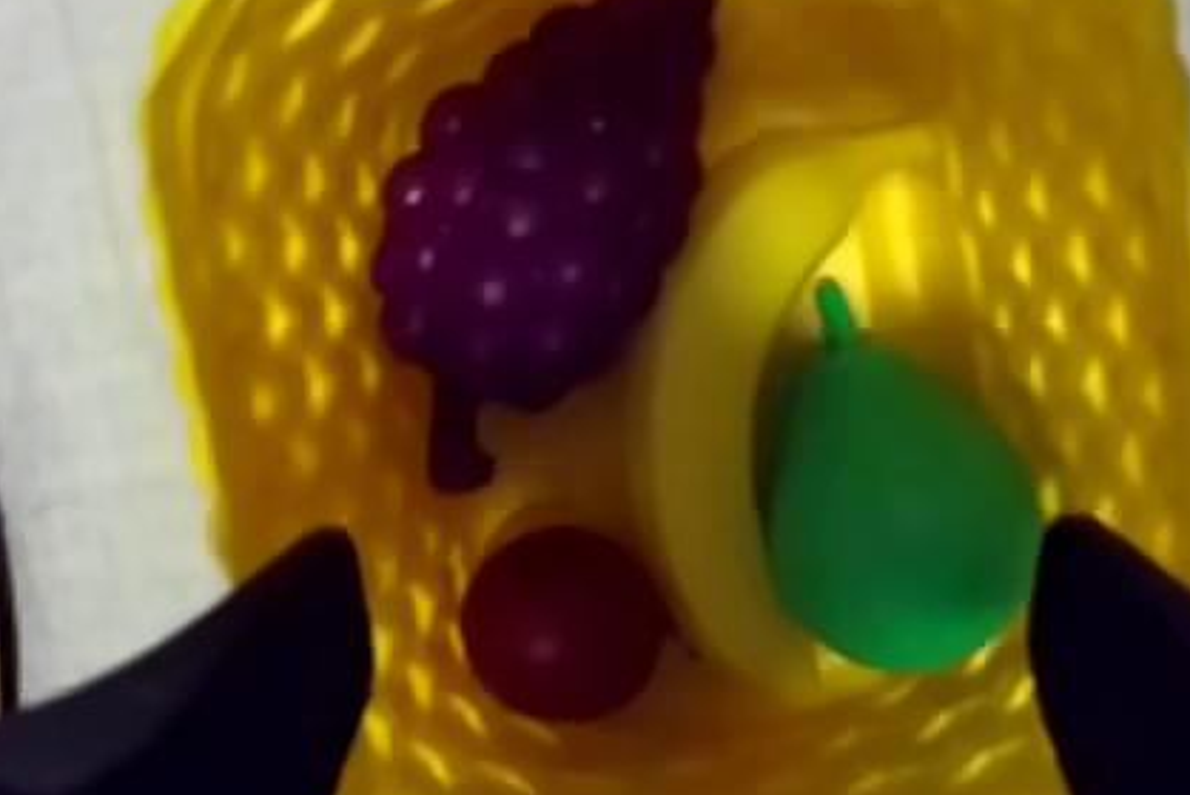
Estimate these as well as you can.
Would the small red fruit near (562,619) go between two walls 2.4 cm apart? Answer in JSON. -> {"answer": false}
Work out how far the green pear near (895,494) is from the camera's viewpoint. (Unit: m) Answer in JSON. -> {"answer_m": 0.233}
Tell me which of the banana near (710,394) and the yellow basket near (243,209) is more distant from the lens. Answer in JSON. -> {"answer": "banana"}
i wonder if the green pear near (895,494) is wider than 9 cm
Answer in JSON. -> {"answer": false}
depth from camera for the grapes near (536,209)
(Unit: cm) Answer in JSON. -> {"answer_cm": 22.4}
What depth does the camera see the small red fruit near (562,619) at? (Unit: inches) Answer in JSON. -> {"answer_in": 9.1}
